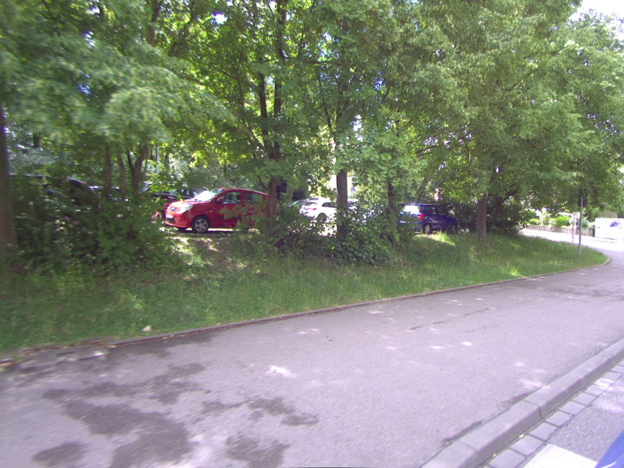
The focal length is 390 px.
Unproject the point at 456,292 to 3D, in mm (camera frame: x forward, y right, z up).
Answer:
(7818, 2971, -1162)

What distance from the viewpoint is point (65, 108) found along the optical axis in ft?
12.6

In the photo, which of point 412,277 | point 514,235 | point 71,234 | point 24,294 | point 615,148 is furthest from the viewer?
point 514,235

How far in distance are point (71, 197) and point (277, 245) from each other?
15.5 feet

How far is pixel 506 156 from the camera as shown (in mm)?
12770

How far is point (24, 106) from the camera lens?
11.0 feet

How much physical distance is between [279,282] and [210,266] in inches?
81.1

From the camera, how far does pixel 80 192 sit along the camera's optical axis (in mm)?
7963

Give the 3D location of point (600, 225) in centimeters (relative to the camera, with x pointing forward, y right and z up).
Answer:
(3166, 2453, 70)

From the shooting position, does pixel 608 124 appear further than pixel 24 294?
Yes

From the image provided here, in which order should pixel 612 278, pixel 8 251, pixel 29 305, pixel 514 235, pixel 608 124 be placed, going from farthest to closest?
1. pixel 514 235
2. pixel 608 124
3. pixel 612 278
4. pixel 8 251
5. pixel 29 305

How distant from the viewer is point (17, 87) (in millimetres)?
3476

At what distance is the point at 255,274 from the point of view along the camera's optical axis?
856 cm

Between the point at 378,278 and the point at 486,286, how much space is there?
2.51m

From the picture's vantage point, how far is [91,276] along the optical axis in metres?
6.90

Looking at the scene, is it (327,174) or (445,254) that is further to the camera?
(445,254)

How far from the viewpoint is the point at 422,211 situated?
18161 millimetres

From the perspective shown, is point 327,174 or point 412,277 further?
point 412,277

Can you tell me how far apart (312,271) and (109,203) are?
4.10 meters

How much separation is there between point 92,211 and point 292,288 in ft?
15.1

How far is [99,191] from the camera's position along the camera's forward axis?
310 inches

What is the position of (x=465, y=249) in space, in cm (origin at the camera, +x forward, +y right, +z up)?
(1450, 585, -58)

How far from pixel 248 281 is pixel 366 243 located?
438cm
